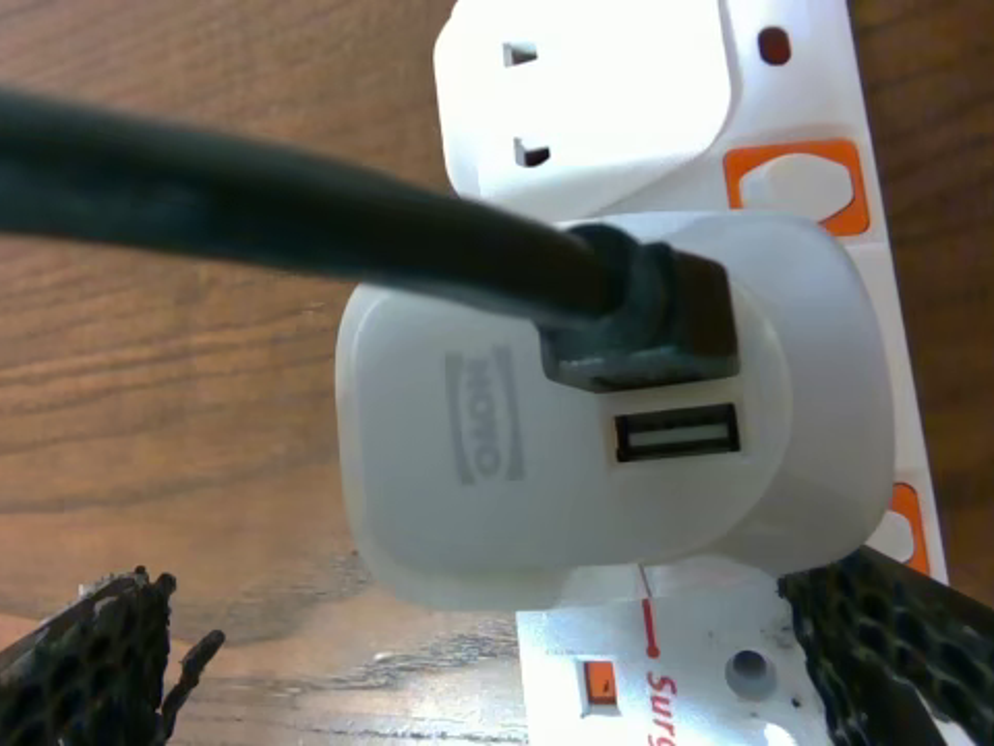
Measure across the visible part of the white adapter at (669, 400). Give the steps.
Real size ≈ 6.4 cm
Edge pixels: (343, 455), (884, 364)
Size in the image = √((884 - 343)² + (455 - 364)²) = 549 px
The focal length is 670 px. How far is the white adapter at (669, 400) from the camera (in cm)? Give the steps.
Depth = focal length · real size / size in the image = 670 · 6.4 / 549 = 7.8 cm
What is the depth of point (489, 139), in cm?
11.5
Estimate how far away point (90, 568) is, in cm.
17.5
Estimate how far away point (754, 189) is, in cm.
10.5
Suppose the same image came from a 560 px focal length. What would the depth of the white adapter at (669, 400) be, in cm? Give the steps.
Depth = focal length · real size / size in the image = 560 · 6.4 / 549 = 6.5 cm
